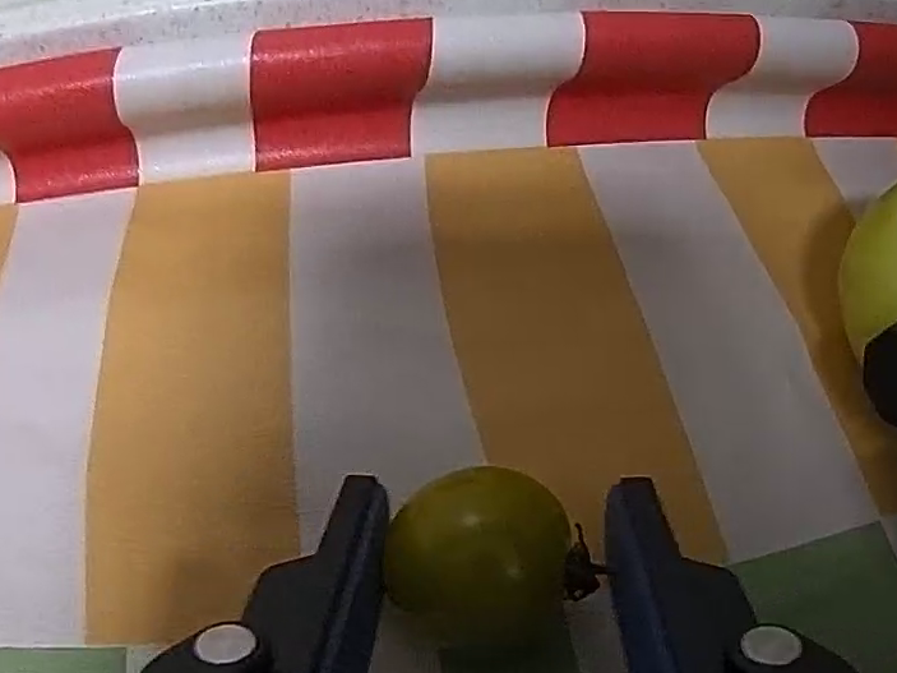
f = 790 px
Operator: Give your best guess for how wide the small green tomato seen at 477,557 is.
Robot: About 0.03 meters, judging by the image.
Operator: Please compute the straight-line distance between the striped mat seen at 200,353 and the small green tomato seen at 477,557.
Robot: Straight line: 0.07 meters.
